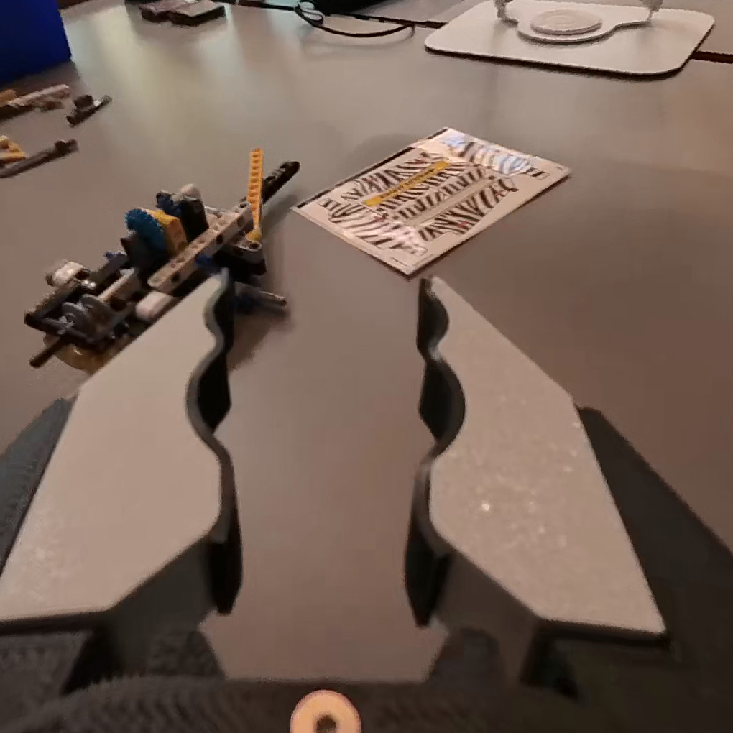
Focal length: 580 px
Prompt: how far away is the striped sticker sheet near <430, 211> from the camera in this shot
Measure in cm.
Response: 34.6 centimetres

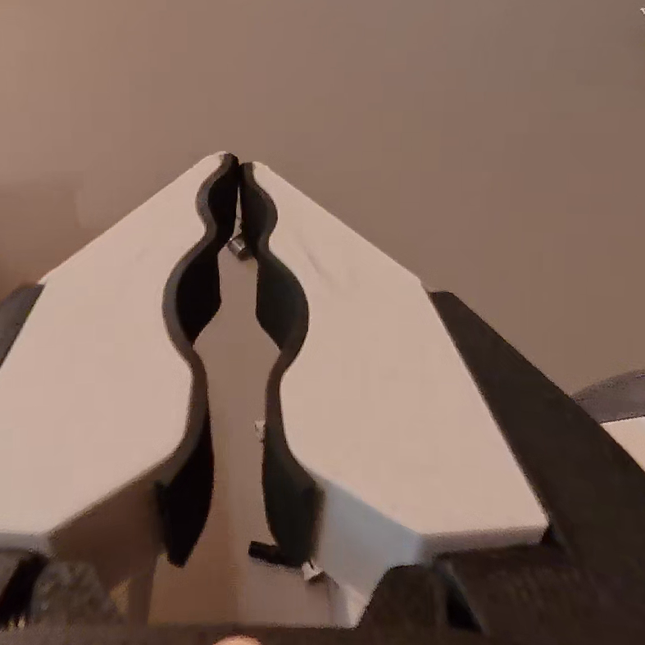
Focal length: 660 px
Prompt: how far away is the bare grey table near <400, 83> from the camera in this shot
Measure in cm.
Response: 36.9 centimetres

